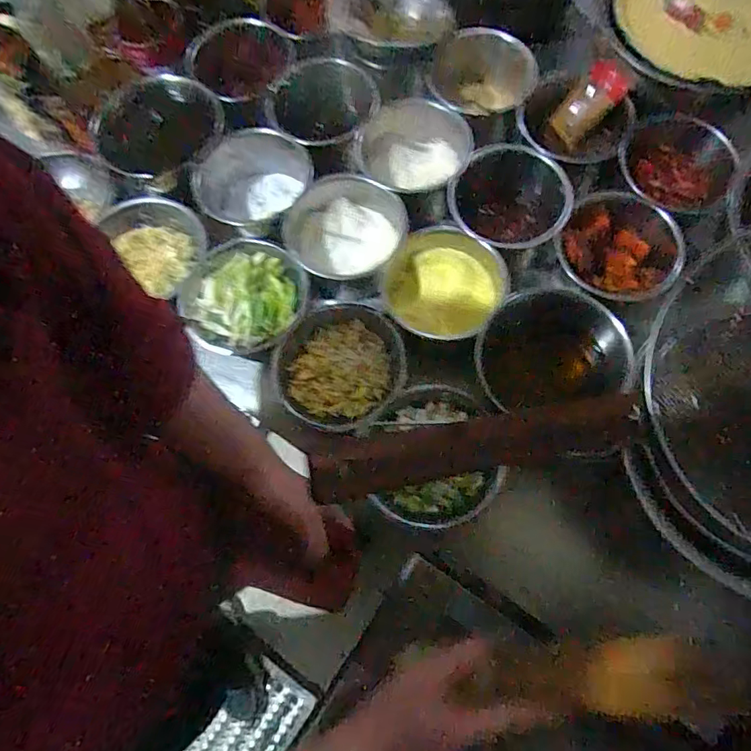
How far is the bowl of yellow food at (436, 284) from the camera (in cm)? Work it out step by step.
Edges: (380, 286), (508, 286)
Real size: about 17.1 cm
Apparent size = 508 - 380 = 128 px
Focal length: about 500 px
Depth = focal length * real size / apparent size = 500 * 17.1 / 128 = 66.8 cm
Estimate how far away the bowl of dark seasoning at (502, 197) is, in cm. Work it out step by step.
Edges: (446, 197), (573, 197)
Real size: about 17.4 cm
Apparent size = 573 - 446 = 127 px
Depth = focal length * real size / apparent size = 500 * 17.4 / 127 = 68.5 cm
